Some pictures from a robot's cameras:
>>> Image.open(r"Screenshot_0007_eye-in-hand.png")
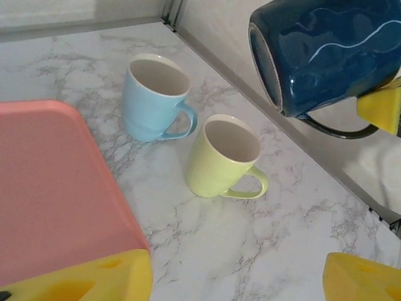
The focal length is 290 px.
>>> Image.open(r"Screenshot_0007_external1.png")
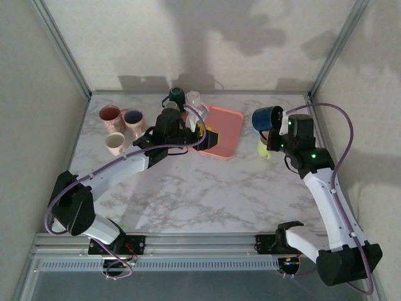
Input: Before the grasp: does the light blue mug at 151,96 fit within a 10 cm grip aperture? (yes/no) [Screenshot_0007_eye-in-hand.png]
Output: Yes.
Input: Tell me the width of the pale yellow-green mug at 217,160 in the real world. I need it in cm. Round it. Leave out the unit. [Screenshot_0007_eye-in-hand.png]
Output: 9
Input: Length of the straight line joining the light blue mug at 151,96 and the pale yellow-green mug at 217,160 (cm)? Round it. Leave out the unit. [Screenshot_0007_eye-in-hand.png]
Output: 11
